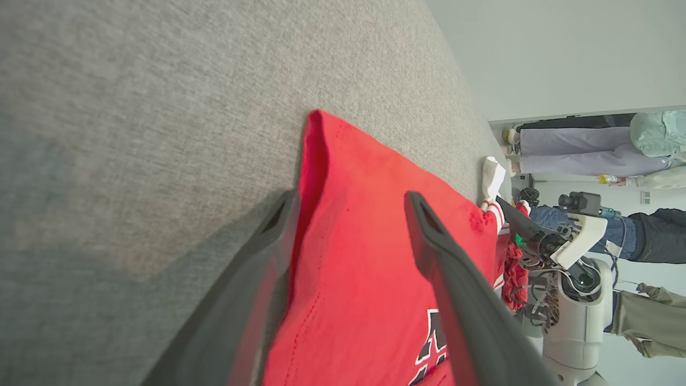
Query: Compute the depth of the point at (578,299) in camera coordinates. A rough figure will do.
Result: Approximately 33 centimetres.
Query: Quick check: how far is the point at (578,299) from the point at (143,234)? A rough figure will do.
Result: Around 47 centimetres, point to point.
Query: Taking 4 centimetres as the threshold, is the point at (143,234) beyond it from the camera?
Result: yes
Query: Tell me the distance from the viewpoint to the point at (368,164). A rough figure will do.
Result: That's 13 centimetres.
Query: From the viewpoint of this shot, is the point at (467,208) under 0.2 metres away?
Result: no
